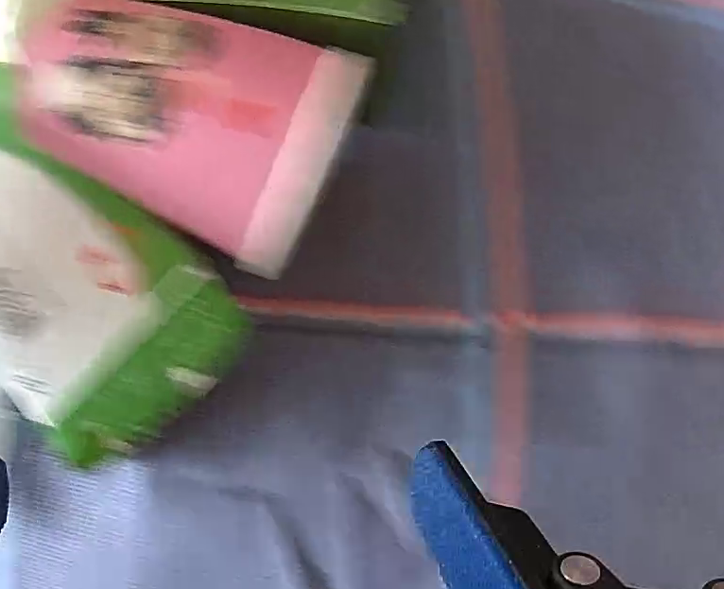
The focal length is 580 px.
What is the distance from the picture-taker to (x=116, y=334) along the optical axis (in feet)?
0.512

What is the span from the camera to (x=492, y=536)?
0.087m

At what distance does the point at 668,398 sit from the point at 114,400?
0.183 meters

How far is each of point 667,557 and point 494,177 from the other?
0.486ft

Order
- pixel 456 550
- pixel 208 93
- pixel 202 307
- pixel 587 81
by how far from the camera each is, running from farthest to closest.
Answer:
pixel 587 81
pixel 202 307
pixel 208 93
pixel 456 550

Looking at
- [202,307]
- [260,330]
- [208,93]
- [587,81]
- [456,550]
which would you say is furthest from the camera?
[587,81]

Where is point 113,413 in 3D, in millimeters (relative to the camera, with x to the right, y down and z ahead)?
(-71, 35, 156)

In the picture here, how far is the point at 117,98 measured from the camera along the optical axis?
5.36 inches

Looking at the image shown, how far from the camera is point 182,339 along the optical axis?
160 millimetres

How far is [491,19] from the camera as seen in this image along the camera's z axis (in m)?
0.225

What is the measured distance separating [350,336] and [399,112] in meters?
0.087

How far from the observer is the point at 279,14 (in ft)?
0.516

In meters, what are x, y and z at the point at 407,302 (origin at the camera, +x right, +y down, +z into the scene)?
(0.015, 0.002, 0.194)

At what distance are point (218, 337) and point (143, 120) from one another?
65 mm

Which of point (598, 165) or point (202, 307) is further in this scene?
point (598, 165)

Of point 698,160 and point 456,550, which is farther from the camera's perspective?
point 698,160

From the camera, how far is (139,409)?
0.158 m

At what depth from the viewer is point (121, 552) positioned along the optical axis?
17.2 centimetres

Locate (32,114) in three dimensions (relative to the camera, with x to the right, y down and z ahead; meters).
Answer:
(-0.090, -0.052, 0.139)

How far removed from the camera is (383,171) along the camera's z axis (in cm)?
20.7

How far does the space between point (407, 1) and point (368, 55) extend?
77mm

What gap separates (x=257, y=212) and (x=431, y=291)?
0.242 ft

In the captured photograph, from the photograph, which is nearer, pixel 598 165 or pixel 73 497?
pixel 73 497
